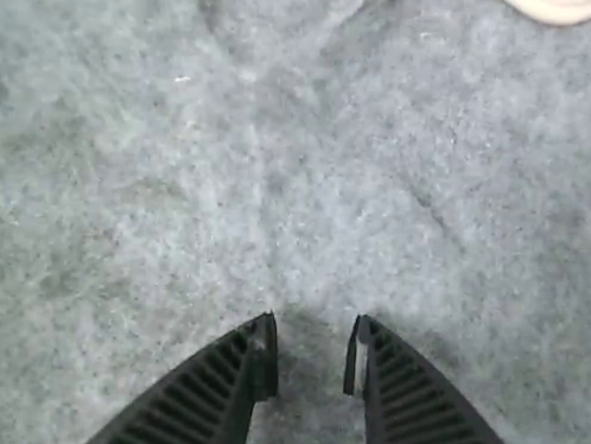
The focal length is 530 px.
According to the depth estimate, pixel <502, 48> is 13.7 centimeters from the camera.
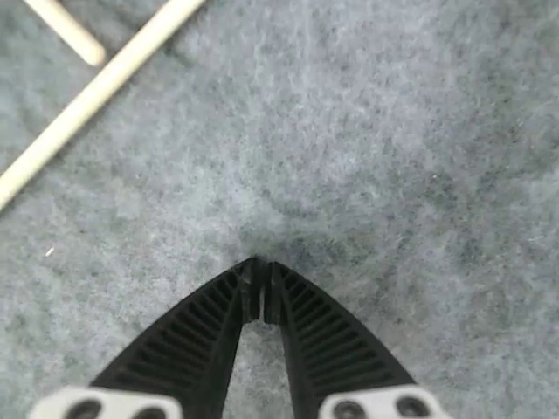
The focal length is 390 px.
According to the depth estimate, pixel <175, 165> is 11.1 centimeters from the camera.
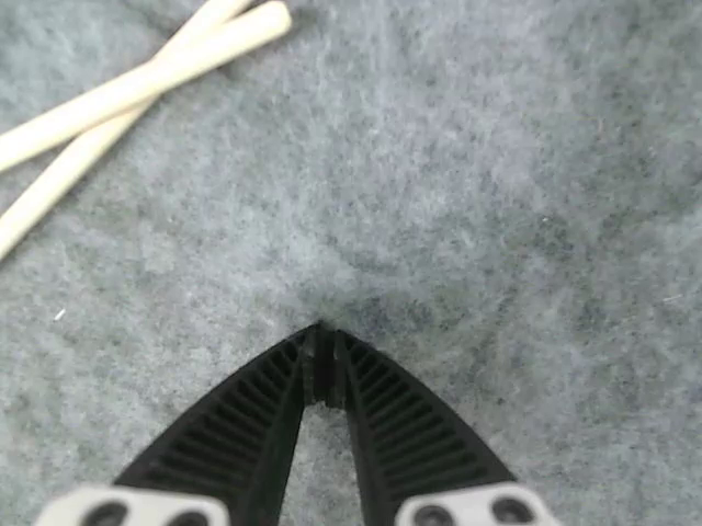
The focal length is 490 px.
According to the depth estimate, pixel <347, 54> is 10.7 centimeters from the camera.
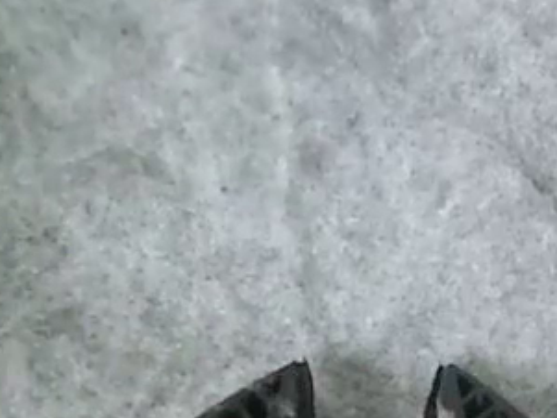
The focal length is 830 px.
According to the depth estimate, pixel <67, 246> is 13.0 centimeters from the camera.
